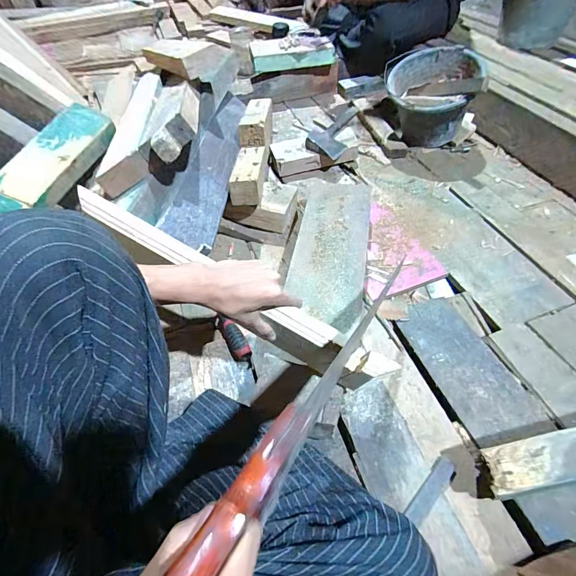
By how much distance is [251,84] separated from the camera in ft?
4.15

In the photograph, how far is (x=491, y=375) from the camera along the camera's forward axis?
63.1cm

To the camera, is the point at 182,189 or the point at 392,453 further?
the point at 182,189

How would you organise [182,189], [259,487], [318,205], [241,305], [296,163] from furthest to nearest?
[296,163]
[318,205]
[182,189]
[241,305]
[259,487]

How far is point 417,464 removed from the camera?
21.31 inches

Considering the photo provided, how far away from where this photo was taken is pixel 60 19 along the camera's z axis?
1772 mm

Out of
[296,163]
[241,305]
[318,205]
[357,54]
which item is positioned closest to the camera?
[241,305]

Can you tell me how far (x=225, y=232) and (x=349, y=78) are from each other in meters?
0.84

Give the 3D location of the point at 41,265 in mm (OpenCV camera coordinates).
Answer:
(-159, -15, 232)

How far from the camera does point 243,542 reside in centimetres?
20.1

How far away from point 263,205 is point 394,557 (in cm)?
68.4

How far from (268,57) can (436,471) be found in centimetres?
127.3

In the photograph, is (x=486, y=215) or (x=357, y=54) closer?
(x=486, y=215)

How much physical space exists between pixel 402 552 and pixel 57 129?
0.99 m

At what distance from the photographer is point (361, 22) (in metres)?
1.21

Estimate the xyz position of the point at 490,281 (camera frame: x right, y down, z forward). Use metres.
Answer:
(0.421, -0.013, 0.749)

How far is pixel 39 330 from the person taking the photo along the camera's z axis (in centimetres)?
24.3

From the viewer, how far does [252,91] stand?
49.47 inches

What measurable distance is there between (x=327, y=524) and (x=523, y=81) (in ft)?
4.03

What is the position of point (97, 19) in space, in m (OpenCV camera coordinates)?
(-0.952, -1.338, 1.798)

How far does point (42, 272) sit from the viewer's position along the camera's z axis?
0.23 meters

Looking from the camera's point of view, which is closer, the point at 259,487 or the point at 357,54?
the point at 259,487

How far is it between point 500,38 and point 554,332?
1.12 metres
